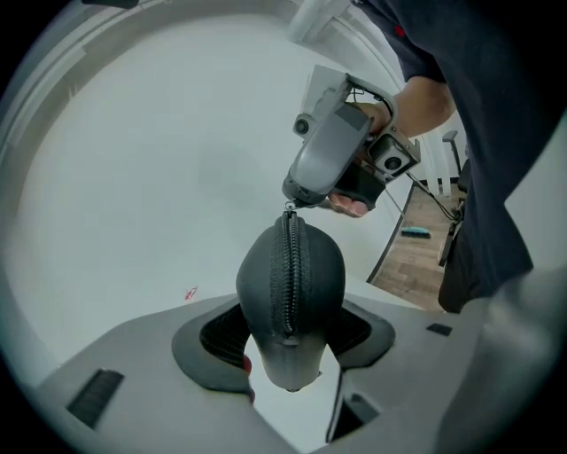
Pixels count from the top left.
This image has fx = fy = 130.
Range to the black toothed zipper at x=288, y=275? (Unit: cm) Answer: 6.9 cm
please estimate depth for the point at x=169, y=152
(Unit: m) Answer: 0.411 m
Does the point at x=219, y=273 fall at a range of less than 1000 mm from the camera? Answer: yes
